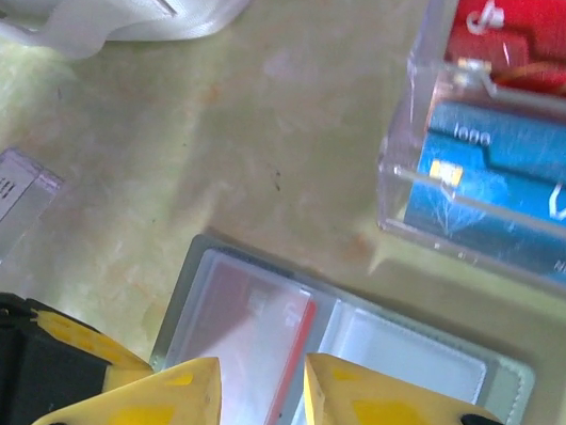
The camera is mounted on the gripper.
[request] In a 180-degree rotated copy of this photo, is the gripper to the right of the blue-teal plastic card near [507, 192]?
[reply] Yes
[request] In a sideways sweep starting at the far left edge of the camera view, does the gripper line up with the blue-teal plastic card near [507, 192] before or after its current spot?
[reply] After
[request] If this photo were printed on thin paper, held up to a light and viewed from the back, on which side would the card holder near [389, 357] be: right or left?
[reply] Left
